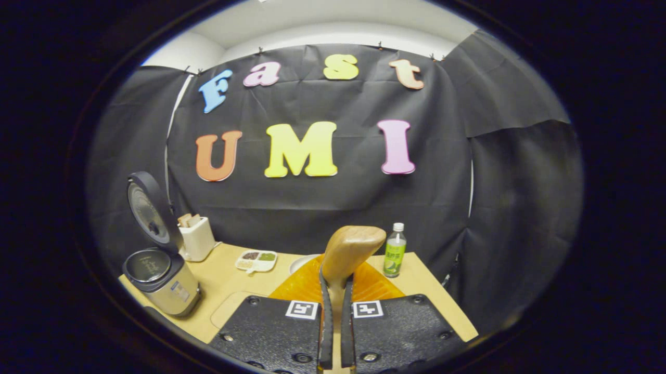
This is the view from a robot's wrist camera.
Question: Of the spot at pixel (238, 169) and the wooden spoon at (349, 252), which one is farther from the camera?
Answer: spot at pixel (238, 169)

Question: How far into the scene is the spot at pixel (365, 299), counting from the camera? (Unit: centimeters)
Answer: 7.4

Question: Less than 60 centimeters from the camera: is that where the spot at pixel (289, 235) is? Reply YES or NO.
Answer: NO.

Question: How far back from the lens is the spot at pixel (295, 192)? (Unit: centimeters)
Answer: 78.3

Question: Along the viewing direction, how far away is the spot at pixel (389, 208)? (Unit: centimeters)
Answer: 76.7

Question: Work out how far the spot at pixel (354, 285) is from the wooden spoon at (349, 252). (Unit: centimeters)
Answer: 2.8

